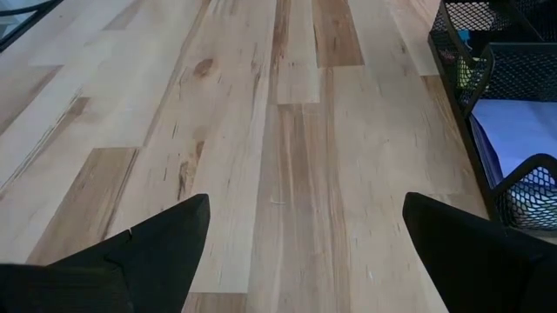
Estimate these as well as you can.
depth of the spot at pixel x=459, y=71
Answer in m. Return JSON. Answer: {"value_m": 0.21}
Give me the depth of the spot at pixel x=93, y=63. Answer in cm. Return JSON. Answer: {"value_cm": 29}
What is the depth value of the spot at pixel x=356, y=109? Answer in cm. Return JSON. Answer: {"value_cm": 22}
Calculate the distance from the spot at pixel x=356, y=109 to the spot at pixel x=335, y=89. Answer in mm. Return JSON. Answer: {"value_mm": 30}
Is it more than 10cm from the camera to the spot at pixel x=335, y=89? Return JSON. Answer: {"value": true}
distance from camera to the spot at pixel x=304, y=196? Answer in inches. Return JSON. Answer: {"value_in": 7}
